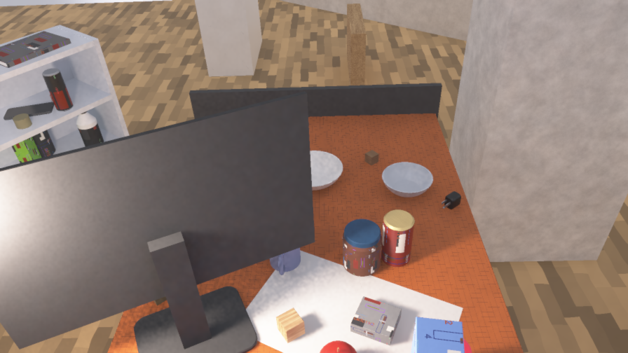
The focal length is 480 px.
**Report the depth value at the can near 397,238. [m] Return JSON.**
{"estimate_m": 1.03}

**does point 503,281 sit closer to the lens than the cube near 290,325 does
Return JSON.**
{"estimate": false}

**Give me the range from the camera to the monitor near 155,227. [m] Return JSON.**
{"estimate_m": 0.78}

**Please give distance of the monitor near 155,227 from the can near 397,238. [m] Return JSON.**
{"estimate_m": 0.50}

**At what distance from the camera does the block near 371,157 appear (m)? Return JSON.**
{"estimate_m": 1.38}

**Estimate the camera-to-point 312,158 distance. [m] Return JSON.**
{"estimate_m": 1.39}

